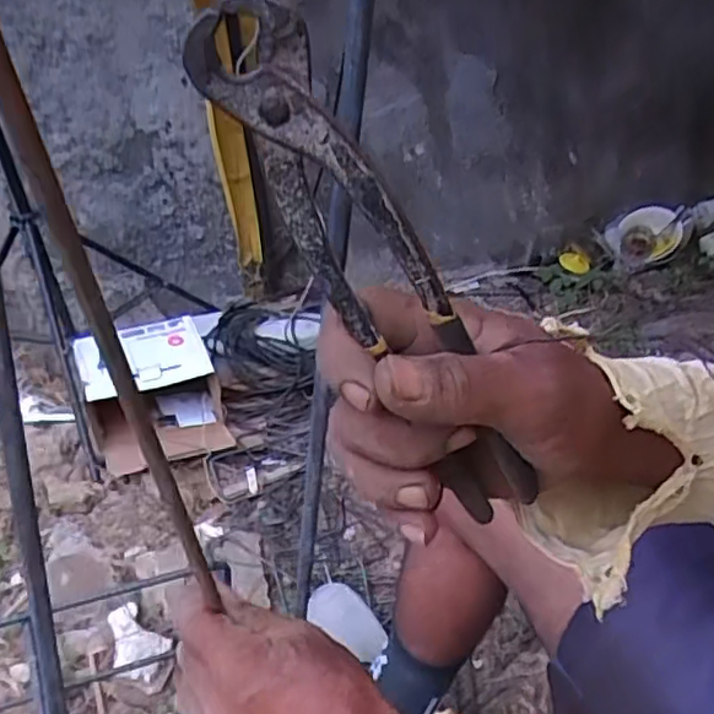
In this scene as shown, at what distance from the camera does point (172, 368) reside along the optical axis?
1.276m

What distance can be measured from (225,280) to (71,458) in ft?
1.758

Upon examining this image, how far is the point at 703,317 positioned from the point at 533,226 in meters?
0.501

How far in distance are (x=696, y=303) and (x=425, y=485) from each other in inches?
63.50

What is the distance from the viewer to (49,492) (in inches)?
47.37

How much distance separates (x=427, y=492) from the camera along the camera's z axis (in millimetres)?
280

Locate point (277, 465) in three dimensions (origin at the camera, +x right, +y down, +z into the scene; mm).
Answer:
(-136, 186, 1262)

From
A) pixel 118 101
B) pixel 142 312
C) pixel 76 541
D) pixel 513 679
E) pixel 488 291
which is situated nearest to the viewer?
pixel 513 679

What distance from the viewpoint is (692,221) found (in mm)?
1956

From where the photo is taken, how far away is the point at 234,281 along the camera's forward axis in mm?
1640

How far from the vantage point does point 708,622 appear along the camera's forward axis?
44.4 cm

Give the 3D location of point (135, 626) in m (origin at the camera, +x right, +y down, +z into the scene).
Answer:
(-0.280, 0.341, 0.932)

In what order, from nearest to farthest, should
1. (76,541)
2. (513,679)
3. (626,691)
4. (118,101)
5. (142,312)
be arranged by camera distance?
(626,691), (513,679), (76,541), (118,101), (142,312)

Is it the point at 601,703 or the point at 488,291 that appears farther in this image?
the point at 488,291

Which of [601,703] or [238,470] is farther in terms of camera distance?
[238,470]

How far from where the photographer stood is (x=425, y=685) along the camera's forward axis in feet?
2.283

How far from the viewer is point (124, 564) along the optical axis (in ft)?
3.396

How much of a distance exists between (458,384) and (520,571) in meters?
0.338

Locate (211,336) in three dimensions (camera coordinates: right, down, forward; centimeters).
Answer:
(-29.8, -4.1, 151.8)

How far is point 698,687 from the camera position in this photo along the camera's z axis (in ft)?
1.438

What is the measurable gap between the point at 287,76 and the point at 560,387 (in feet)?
0.448

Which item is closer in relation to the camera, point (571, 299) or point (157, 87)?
point (157, 87)

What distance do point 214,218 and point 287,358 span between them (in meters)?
0.371
